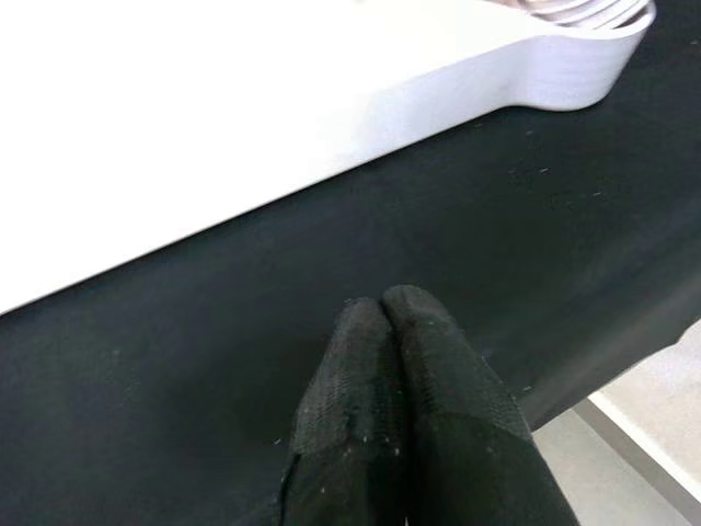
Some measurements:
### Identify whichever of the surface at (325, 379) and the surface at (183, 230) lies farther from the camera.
The surface at (183, 230)

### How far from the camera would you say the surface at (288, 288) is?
Approximately 13.5 cm

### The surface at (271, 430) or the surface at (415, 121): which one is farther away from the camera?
The surface at (415, 121)

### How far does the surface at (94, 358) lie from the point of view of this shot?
Approximately 12.7 cm

